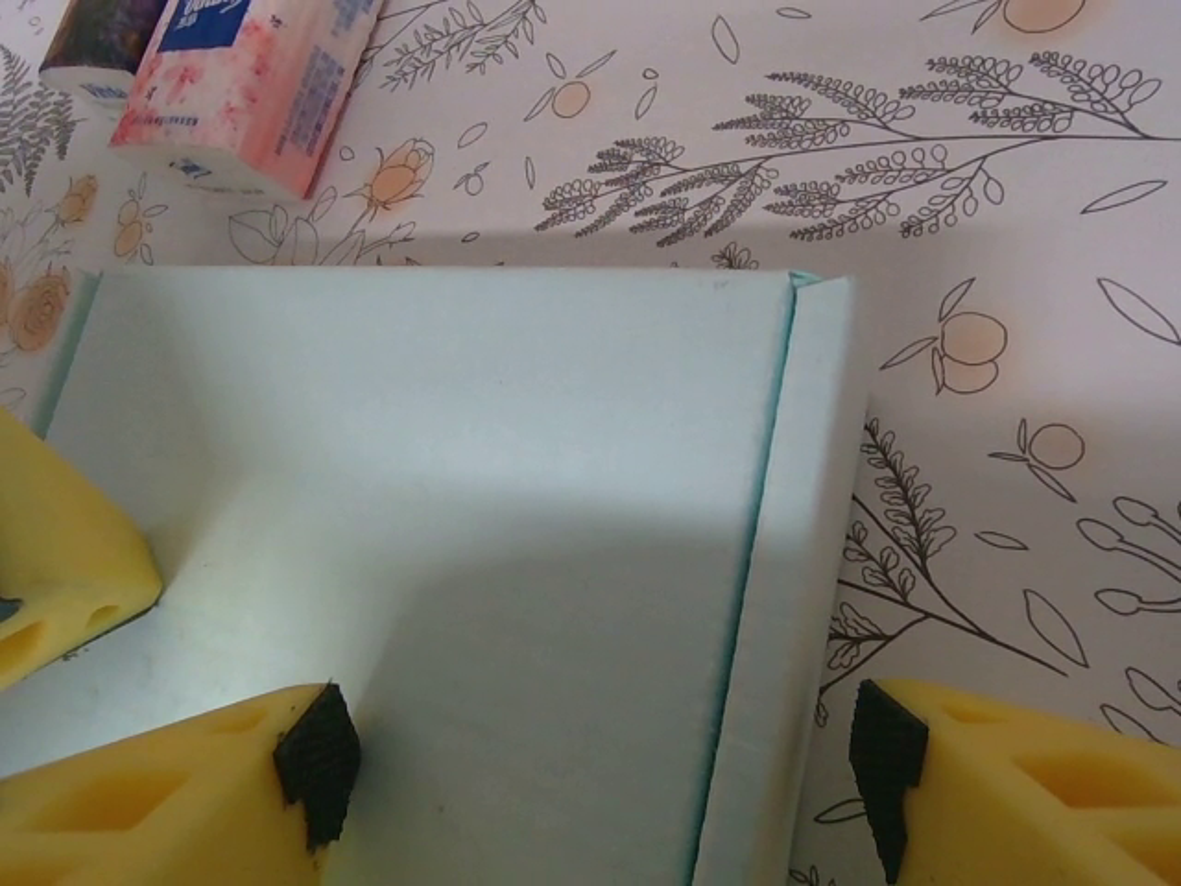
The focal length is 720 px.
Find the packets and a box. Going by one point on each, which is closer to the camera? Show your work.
Packets: pixel (250, 83), depth ≈ 16.5 cm
Box: pixel (462, 499), depth ≈ 9.5 cm
Depths: 9.5 < 16.5
Closer to the camera: box
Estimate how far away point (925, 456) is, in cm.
11.1
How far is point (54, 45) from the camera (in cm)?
21.1
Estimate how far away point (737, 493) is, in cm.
8.1
